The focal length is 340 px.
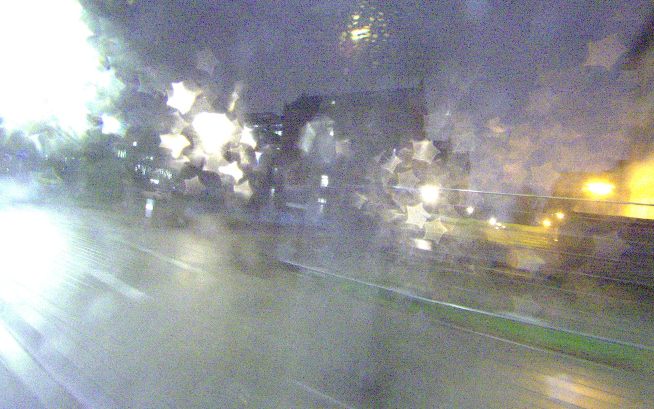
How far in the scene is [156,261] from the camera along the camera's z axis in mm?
7488

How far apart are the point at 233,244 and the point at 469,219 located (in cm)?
892

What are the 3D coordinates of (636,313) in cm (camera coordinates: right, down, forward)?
(649, 203, 708)

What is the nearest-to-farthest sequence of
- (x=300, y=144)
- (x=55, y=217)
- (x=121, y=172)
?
(x=55, y=217) < (x=121, y=172) < (x=300, y=144)

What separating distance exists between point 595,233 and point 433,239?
537 centimetres

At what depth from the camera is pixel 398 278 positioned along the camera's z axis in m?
8.08

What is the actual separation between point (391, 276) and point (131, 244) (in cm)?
706

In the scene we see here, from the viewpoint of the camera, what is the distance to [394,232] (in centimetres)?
1434

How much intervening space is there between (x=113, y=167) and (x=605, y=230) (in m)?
24.4

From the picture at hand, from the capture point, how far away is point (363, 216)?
7.05 ft

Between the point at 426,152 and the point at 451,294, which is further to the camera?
the point at 426,152

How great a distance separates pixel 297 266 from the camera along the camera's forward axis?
9380 mm

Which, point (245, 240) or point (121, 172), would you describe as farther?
point (121, 172)

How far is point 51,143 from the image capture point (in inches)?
826

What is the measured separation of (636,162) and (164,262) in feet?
75.3

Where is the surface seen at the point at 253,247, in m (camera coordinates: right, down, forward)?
(-2.69, 1.16, 12.02)

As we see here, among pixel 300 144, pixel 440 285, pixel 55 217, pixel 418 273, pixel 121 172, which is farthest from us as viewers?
pixel 300 144

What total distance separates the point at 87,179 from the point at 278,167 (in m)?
38.4

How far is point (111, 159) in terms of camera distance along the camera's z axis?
20.4 m

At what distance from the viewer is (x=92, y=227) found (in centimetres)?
1225

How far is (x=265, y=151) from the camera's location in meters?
59.3

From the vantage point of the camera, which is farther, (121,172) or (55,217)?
(121,172)

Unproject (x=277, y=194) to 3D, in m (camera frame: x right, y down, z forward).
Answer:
(-8.74, -3.16, 57.23)
